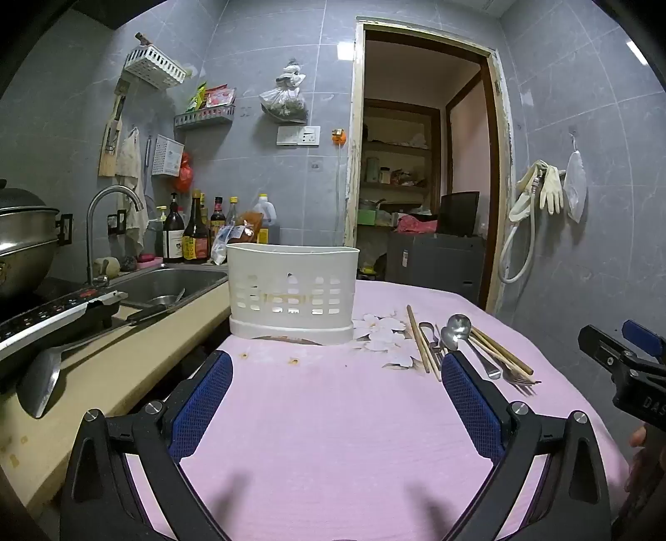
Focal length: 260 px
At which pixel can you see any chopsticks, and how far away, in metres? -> x=423, y=343, 0.358 metres
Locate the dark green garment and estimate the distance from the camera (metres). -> I can't tell, because I don't see any dark green garment.
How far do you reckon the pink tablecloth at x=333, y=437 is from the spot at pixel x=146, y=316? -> 0.325 metres
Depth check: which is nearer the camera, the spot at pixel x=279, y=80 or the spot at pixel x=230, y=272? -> the spot at pixel x=230, y=272
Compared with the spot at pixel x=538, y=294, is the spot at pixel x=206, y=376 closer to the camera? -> yes
